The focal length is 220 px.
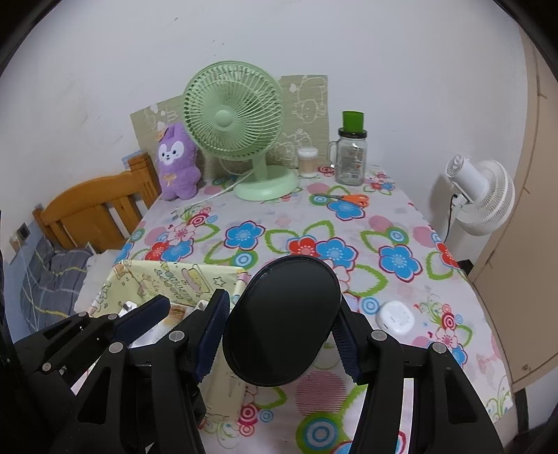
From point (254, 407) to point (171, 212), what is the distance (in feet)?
1.598

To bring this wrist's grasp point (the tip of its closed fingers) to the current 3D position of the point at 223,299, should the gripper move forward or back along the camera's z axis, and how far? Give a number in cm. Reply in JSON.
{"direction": "back", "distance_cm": 2.2}

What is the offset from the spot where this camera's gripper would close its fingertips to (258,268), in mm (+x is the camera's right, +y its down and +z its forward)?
(-31, 10, 215)

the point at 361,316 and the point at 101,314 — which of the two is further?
the point at 101,314

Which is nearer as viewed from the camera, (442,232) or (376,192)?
(376,192)

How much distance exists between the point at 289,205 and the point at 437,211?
2.353 ft

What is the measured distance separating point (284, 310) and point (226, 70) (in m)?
0.390

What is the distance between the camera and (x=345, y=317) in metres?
0.089

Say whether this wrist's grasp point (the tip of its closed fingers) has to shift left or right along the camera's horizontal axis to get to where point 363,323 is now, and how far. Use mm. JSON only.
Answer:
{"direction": "right", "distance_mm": 37}

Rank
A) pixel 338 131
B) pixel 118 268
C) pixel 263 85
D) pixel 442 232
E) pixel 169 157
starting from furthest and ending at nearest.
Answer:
1. pixel 442 232
2. pixel 169 157
3. pixel 338 131
4. pixel 263 85
5. pixel 118 268

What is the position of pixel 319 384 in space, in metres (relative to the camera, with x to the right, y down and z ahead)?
(0.048, 0.164, 0.200)

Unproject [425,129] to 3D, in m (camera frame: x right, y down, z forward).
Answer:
(0.496, -0.365, 0.521)

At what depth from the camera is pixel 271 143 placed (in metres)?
0.399

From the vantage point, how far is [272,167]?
1.941ft

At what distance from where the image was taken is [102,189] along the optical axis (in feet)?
1.911

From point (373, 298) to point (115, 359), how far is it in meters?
0.300

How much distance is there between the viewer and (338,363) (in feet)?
0.712

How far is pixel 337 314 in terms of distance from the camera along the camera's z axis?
3.70 inches

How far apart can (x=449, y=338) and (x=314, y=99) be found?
0.614m

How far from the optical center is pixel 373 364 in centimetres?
6.5

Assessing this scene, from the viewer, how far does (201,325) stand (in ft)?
0.273

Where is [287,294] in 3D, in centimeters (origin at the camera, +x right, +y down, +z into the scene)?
(0.5, 2.9, 10.9)

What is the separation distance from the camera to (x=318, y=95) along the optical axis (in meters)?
0.486

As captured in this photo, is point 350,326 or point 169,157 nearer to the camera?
point 350,326

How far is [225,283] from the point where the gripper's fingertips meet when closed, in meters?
0.116

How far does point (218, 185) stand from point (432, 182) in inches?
30.52

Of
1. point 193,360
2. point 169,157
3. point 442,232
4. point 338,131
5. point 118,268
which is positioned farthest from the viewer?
point 442,232
